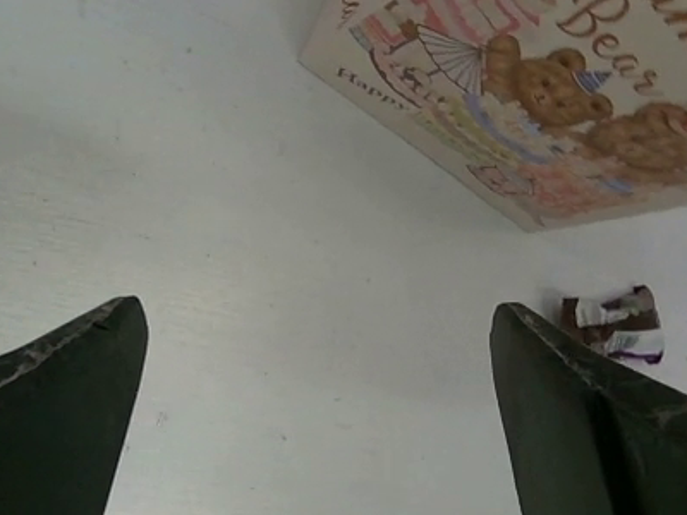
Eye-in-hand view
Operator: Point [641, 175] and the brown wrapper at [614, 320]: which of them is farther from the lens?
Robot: the brown wrapper at [614, 320]
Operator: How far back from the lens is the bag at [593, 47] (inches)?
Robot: 10.9 inches
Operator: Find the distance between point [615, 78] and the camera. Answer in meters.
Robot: 0.285 meters
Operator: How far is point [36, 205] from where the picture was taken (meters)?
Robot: 0.291 meters
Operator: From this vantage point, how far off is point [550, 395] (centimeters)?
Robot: 10.6 centimeters
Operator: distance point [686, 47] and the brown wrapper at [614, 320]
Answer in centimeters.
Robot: 25.9 centimeters
